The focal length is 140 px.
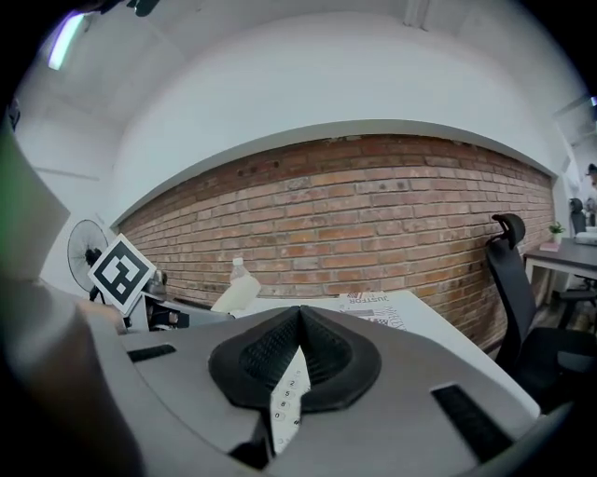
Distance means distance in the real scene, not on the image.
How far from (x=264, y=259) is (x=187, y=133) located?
82.0cm

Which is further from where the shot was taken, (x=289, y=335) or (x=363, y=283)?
(x=363, y=283)

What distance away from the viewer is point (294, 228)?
600 mm

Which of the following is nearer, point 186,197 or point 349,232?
point 349,232

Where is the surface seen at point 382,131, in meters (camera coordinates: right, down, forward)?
(0.342, -0.440, 0.454)

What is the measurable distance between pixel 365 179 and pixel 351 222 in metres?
0.19

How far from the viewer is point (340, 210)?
56.1 cm

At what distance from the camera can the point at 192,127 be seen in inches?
21.25

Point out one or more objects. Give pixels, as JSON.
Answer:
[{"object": "handset", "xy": [286, 408]}]

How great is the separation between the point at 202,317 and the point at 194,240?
779mm

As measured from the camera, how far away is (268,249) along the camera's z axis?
62.7cm

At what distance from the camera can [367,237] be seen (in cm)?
54.1

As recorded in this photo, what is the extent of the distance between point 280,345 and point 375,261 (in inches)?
22.08

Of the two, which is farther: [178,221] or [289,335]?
[178,221]

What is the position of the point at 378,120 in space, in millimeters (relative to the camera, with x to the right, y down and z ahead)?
(286, -431, 390)

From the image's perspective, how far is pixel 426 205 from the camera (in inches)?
18.97

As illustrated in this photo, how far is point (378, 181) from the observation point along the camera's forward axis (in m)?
0.52

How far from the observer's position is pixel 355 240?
1.808 feet
